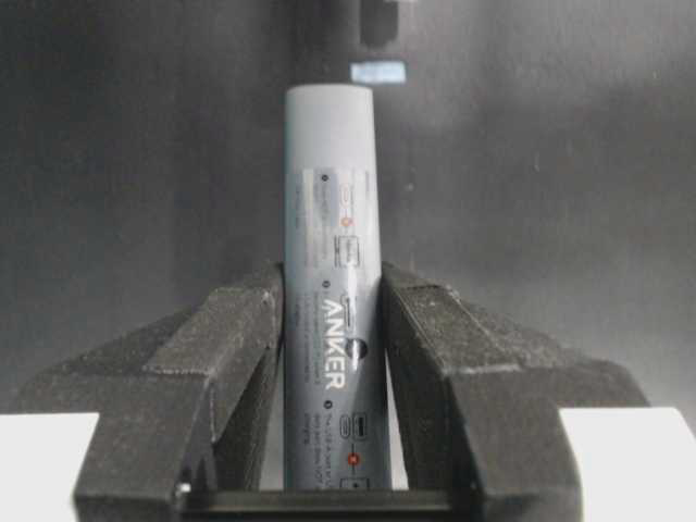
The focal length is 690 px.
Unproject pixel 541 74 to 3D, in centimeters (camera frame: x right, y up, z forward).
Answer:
(7.7, 6.8, 25.8)

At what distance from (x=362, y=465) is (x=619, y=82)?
0.19 m

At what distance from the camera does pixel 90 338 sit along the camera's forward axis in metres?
0.24

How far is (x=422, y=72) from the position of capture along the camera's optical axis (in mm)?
257

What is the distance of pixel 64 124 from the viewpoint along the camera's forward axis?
0.823 feet

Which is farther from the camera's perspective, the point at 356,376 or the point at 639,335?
the point at 639,335

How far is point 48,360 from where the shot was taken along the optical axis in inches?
9.51

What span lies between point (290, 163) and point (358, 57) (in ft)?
0.39

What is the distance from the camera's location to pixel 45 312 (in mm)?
243

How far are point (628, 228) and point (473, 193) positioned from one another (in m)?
0.06

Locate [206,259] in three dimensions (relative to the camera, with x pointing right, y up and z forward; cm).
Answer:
(-4.6, -0.1, 24.6)

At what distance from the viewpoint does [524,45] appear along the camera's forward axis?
0.26m

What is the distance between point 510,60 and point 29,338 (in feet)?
0.66

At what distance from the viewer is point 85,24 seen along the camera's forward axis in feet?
0.84

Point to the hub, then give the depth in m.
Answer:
[332, 283], 0.143 m

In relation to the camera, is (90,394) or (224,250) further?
(224,250)

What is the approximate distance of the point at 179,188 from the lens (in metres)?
0.25

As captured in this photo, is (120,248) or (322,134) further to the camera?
(120,248)
